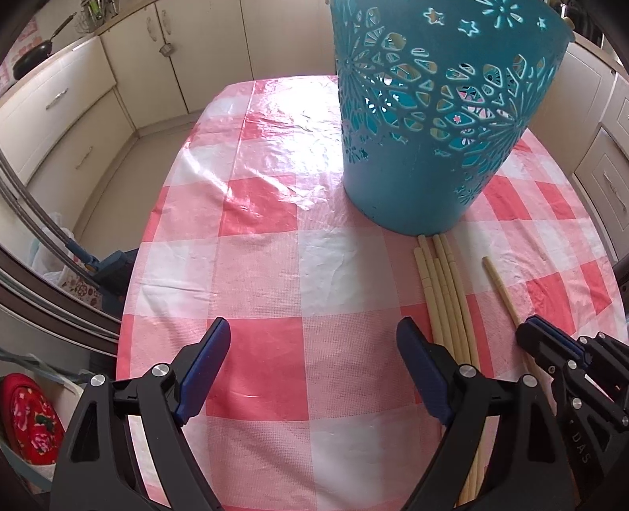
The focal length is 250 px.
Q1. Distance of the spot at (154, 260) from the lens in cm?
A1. 14.5cm

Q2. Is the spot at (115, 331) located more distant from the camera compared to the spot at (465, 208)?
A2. yes

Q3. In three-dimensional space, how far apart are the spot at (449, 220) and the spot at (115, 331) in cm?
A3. 49.4cm

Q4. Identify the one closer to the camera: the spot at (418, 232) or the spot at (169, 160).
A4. the spot at (418, 232)

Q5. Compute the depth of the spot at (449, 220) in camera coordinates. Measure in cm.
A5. 14.1cm

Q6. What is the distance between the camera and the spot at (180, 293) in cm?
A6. 13.4cm

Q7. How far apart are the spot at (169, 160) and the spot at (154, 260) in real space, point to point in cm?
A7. 100.2cm

